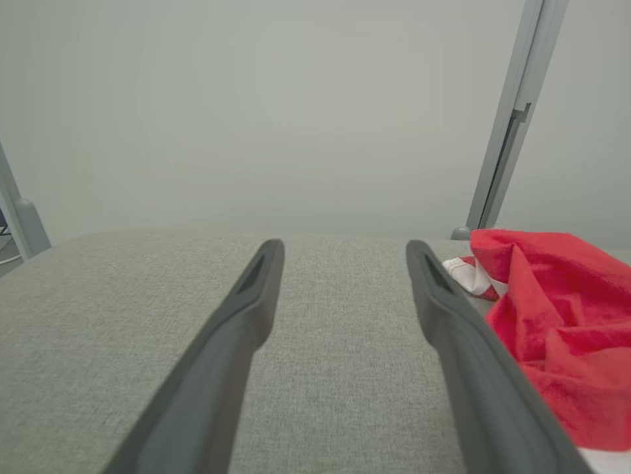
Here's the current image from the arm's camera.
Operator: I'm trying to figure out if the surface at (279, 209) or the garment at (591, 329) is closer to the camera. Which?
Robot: garment at (591, 329)
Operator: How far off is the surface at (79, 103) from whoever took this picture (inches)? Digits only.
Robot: 26
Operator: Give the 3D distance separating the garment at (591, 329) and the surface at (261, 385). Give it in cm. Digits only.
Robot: 23
